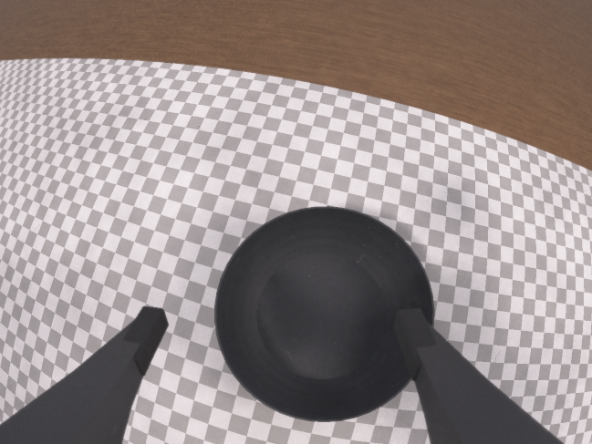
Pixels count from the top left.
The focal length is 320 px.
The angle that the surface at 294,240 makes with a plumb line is 37 deg.
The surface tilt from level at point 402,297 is 54 deg.
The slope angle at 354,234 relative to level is 59 deg.
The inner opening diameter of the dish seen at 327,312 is 0.104 meters.
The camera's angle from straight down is 20 deg.
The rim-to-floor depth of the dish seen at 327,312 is 0.031 meters.
